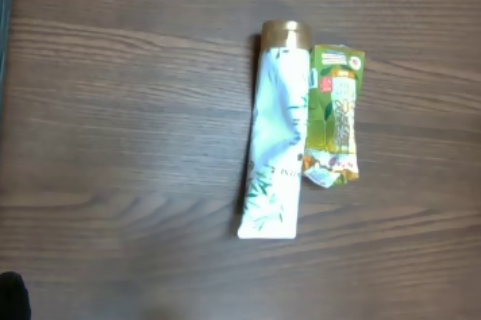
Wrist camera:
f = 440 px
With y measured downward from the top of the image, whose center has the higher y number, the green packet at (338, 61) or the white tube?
The white tube.
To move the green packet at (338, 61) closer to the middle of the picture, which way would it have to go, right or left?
Left.
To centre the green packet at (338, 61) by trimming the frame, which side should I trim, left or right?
Left.
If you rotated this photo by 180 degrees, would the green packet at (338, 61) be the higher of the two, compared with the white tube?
No.
